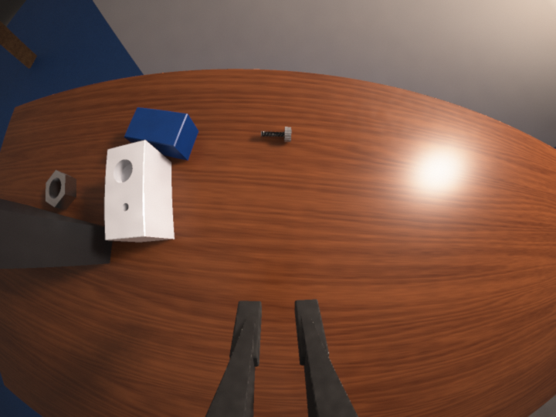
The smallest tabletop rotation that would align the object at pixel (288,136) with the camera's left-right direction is 1 degree.
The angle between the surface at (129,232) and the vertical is 89 degrees.
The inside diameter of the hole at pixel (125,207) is 0.6 centimeters.
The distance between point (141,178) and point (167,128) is 5.4 centimeters.
